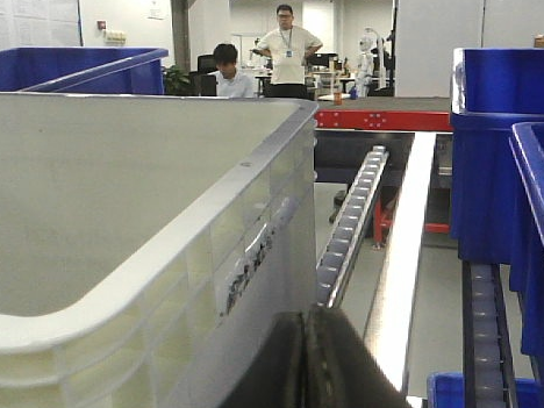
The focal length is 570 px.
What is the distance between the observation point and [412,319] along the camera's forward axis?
1.612 ft

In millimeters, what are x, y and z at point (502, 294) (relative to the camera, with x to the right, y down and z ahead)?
(240, 94, 587)

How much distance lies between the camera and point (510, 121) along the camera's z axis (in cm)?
56.5

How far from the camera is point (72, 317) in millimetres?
169

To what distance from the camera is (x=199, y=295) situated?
225 mm

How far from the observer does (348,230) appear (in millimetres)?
702

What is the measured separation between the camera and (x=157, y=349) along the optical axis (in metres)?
0.204

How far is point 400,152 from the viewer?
99.0cm

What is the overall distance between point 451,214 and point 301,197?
1.138 ft

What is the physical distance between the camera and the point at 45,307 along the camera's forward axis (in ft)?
1.691

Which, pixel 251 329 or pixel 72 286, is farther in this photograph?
pixel 72 286

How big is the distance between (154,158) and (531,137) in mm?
325

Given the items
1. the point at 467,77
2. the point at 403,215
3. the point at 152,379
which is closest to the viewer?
the point at 152,379

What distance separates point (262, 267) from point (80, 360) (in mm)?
134

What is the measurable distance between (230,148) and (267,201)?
14.0 cm

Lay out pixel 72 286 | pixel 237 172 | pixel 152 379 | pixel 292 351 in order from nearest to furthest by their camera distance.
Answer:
pixel 292 351 → pixel 152 379 → pixel 237 172 → pixel 72 286

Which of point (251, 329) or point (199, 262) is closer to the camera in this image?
point (199, 262)

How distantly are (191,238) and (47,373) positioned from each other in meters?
0.062

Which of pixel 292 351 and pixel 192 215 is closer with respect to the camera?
pixel 292 351

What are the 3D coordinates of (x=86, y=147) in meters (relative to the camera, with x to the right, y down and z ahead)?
(-0.141, -0.044, 0.450)

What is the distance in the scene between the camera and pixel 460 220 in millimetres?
640

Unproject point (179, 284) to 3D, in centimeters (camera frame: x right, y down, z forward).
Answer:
(-3.3, 2.8, 20.6)

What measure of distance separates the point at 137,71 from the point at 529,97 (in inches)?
27.22
